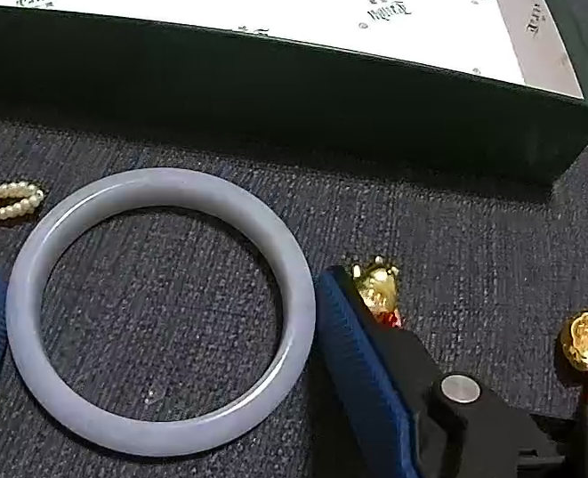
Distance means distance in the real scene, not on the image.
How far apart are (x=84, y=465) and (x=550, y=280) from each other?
0.13 meters

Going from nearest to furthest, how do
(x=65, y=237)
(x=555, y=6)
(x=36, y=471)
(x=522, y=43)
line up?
(x=36, y=471), (x=65, y=237), (x=555, y=6), (x=522, y=43)

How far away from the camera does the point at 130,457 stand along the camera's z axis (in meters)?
0.11

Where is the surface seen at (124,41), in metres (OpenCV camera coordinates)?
(-0.040, -0.047, 0.120)

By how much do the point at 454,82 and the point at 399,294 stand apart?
0.05 metres

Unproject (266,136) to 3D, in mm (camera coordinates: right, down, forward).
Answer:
(-7, -28, 150)

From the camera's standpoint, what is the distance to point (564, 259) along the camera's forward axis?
15.1 centimetres

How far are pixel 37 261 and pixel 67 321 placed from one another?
1.6cm

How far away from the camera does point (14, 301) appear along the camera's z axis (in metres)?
0.11

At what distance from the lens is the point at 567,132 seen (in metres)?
0.14

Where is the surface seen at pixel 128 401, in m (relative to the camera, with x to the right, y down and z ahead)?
(-0.034, 0.036, 0.111)

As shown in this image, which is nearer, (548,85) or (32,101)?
(32,101)

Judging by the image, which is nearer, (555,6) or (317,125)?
(317,125)

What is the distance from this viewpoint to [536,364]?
13.3cm

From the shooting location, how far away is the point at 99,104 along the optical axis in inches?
5.56

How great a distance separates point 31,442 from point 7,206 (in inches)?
2.41

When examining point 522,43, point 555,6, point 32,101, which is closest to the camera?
point 32,101

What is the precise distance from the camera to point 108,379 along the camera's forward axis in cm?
11.2

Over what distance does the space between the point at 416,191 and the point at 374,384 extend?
75 millimetres

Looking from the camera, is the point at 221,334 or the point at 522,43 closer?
the point at 221,334

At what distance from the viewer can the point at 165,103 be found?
0.459ft

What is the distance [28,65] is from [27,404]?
89 millimetres

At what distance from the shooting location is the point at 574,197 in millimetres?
164
